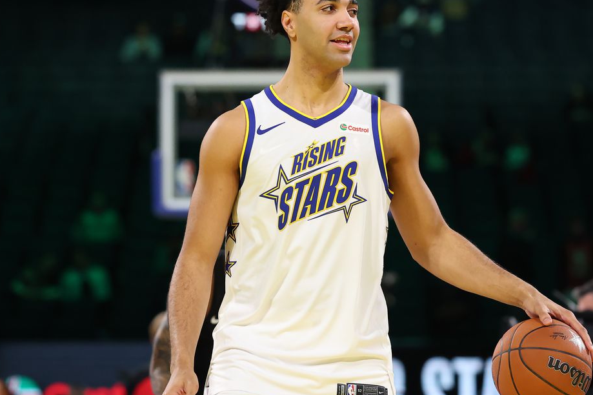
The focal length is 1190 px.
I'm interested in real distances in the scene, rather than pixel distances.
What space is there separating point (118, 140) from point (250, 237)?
1523cm

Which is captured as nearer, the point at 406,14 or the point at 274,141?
the point at 274,141

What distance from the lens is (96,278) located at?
14453 mm

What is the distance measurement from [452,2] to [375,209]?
61.6 ft

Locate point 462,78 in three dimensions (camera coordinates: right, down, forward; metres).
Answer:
(2.83, -2.03, 20.29)

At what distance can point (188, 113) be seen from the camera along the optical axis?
8900mm

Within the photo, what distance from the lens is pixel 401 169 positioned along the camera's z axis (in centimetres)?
352

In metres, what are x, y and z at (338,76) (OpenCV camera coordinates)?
(0.13, -0.36, 3.58)

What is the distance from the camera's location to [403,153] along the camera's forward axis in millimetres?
3499

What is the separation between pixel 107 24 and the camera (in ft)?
72.5

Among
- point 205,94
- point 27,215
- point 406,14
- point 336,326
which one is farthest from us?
point 406,14

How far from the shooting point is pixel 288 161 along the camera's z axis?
3.41 metres

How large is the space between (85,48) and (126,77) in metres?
1.56

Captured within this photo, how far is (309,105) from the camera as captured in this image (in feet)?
11.6

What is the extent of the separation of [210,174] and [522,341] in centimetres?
104

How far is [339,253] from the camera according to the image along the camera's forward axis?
11.0 ft

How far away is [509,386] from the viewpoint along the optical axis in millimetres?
3524

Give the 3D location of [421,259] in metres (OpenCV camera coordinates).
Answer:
(0.38, 0.19, 3.62)

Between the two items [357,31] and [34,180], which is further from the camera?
[34,180]

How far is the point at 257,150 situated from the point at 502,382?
1.01m

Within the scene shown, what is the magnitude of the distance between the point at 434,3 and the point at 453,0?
1.16ft

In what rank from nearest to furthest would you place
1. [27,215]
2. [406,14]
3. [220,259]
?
[220,259] < [27,215] < [406,14]

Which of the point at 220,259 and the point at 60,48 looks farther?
the point at 60,48
